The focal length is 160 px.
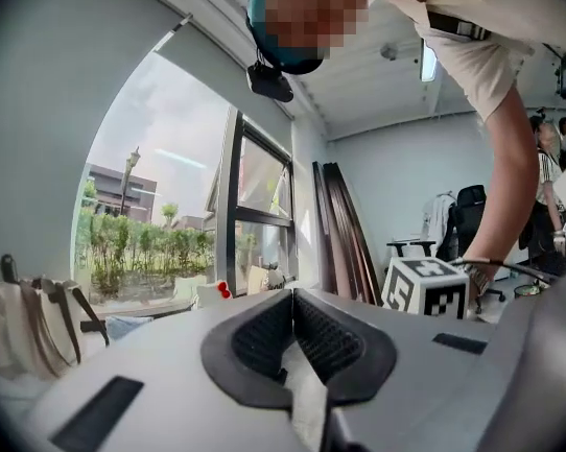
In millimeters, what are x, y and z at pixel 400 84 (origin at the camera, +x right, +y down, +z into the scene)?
(1729, -2105, 1450)

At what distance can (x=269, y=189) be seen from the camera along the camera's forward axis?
68.68 inches

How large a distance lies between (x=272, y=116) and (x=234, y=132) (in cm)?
76.2

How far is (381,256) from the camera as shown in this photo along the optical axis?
2236mm

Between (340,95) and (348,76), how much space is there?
358 millimetres

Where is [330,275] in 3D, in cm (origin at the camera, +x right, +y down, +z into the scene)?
(53.2, 56.3, 171.2)

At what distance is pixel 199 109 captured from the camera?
979 millimetres

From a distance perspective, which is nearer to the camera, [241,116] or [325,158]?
[241,116]

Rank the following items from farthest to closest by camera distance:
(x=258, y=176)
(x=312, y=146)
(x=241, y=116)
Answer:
(x=312, y=146) → (x=258, y=176) → (x=241, y=116)

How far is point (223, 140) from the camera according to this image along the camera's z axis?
1202mm

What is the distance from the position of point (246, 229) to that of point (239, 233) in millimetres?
102

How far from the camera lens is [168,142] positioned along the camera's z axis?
0.833m

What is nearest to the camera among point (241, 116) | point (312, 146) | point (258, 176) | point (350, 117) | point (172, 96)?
point (172, 96)

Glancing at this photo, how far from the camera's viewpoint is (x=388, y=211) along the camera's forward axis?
221.0 centimetres

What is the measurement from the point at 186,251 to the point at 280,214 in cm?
111.1

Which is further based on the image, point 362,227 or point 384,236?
point 384,236

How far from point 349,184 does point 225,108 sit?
183.7 centimetres

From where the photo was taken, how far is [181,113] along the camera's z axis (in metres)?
0.866

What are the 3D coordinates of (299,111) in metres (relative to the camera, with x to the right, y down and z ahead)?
(0.215, -1.662, 1.944)

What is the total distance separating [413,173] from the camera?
6.515 ft

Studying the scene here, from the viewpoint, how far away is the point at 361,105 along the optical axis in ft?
6.693

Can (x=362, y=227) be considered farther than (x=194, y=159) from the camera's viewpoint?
Yes

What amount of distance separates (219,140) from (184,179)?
474 millimetres
